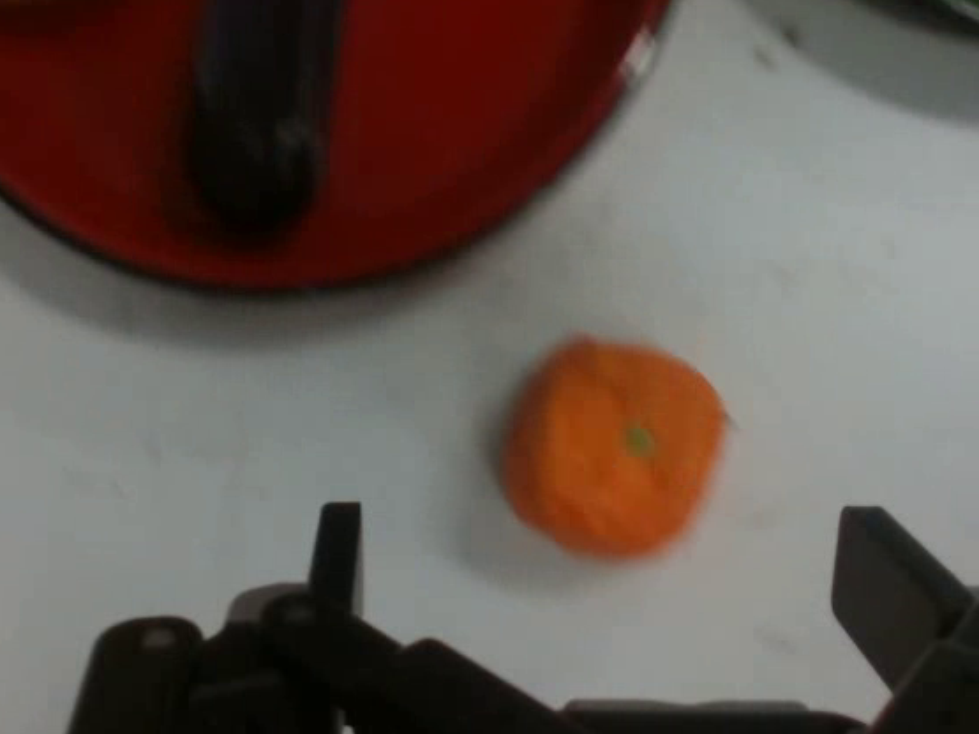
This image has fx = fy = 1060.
What's the grasp width for the orange? Report lengths in centimeters. Number only.
Answer: 5.5
how far is it the purple eggplant at (267, 73) to the red plate at (468, 115)
Report lengths in centimeters. Number only.
Answer: 6.6
